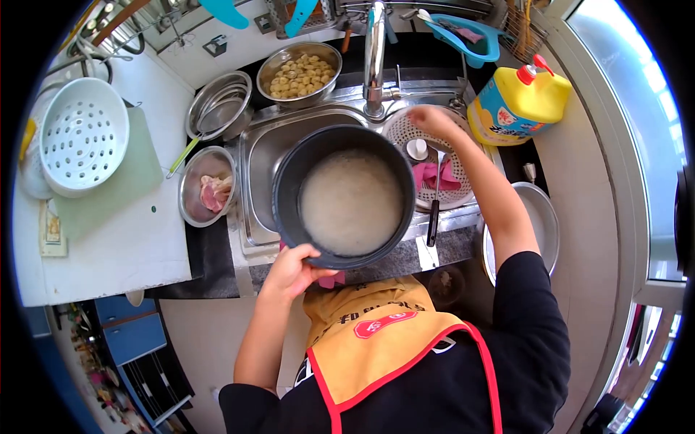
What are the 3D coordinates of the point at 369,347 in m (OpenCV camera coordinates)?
(0.018, 0.139, 0.215)

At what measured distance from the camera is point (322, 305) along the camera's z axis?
50.7 centimetres

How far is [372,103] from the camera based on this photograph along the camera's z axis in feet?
1.73

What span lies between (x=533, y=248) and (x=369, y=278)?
0.37 meters

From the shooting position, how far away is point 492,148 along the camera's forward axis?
0.56 m

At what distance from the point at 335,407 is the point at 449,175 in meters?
0.61

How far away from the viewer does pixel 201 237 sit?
53.6 centimetres

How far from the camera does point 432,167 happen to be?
1.994ft

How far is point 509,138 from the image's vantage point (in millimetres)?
453

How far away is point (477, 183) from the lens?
0.33 m

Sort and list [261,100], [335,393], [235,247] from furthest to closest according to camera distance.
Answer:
[261,100]
[235,247]
[335,393]

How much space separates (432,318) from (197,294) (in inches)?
25.29

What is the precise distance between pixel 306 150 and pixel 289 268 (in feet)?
0.81

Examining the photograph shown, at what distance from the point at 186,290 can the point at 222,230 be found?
0.25 m

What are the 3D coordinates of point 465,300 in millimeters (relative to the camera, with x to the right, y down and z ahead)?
(644, 459, 1114)

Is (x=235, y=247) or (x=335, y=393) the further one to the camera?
(x=235, y=247)

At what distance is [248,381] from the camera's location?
0.813ft

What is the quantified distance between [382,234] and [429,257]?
6.51 inches

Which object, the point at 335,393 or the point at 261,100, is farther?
the point at 261,100

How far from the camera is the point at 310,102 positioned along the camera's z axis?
0.54 metres

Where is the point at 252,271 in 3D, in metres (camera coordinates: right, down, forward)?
(-0.265, 0.134, 0.534)

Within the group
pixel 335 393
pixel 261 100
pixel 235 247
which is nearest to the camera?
pixel 335 393
